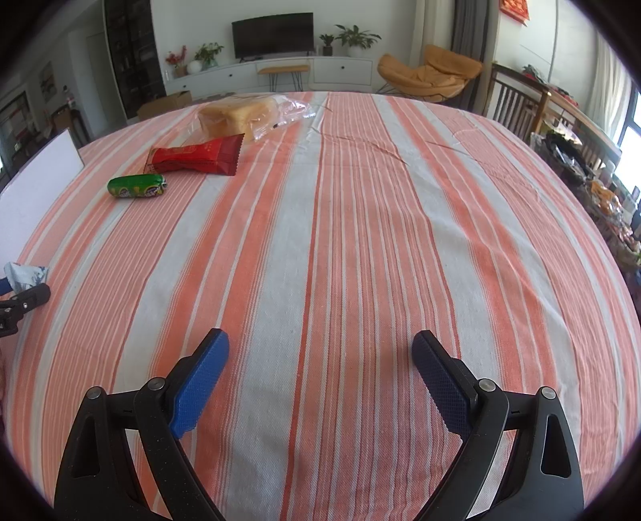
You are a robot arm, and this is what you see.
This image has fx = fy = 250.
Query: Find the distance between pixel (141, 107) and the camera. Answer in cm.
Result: 183.8 cm
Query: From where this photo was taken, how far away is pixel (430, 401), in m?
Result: 0.095 m
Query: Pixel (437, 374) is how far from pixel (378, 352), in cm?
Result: 3.5 cm
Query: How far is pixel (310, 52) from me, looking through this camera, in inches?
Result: 74.2 in
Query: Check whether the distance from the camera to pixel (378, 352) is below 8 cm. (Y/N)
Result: N
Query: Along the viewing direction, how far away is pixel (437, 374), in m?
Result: 0.081 m
